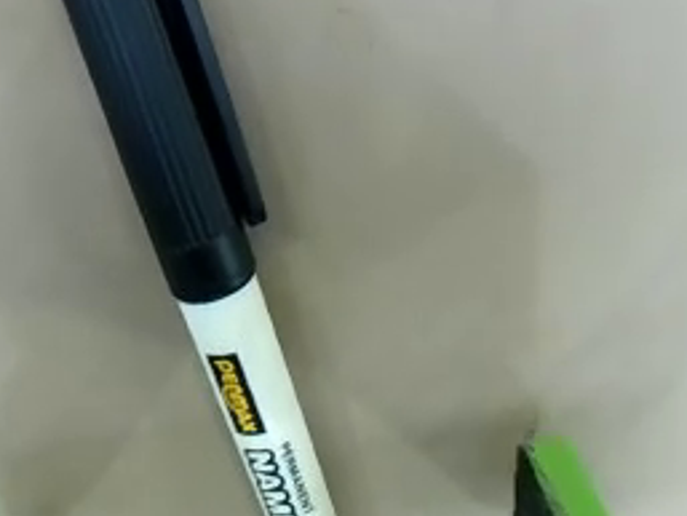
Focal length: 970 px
Prompt: How far does the spot at (113, 25) lie from the point of view of this shot?
Response: ~11.1 cm

Prompt: Who's closer to the camera, the marker @ (220, 314) or the spot at (196, 461)?
Response: The marker @ (220, 314)

Prompt: Compute the norm of the vector from the marker @ (220, 314) to the spot at (495, 100).
Response: ~4.7 cm

Prompt: Work out how far the spot at (327, 389) is from the camera's viewpoint.
Response: ~14.8 cm

Prompt: How far is the spot at (196, 461) to the spot at (658, 241)?
Response: ~8.0 cm

Prompt: What's the depth of the spot at (495, 100) in this frame?
Response: ~13.0 cm

